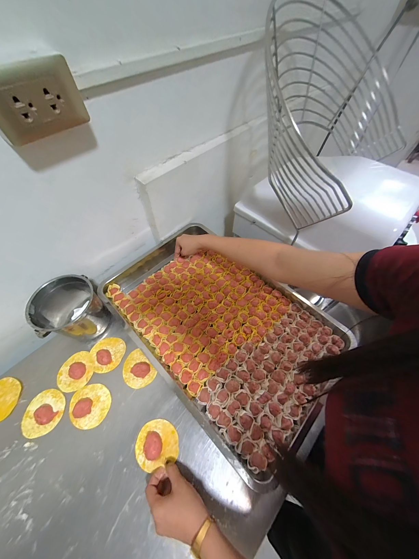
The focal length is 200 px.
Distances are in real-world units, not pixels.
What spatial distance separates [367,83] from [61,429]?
1.15m

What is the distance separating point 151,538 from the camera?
32.1cm

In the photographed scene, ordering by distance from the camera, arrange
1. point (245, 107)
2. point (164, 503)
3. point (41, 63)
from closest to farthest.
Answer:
1. point (41, 63)
2. point (164, 503)
3. point (245, 107)

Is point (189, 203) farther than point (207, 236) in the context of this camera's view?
Yes

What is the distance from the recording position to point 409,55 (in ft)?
1.94

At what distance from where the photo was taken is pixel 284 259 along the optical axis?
1.184 feet

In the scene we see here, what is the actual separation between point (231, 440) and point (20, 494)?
0.39 meters

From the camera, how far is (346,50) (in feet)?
1.71

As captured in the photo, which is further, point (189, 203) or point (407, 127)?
point (407, 127)

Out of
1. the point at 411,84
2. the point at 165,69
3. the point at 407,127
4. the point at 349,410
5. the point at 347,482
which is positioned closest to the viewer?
the point at 347,482

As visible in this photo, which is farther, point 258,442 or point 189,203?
point 189,203

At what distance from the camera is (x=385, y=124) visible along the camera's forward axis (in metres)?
0.65

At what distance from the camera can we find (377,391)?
187 millimetres

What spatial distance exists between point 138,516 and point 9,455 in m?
0.28

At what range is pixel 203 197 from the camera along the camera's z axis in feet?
2.14

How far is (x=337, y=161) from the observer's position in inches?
23.88

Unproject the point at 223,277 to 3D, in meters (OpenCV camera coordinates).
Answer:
(0.040, -0.004, 0.576)

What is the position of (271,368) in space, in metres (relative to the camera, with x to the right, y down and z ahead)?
(0.141, 0.203, 0.450)

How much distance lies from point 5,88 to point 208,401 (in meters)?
0.58

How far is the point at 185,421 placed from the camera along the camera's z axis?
423mm

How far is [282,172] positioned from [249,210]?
7.65 inches

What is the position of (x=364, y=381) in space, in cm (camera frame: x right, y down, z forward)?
(15.8, 10.4, 20.2)

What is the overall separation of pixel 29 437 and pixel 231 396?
417mm
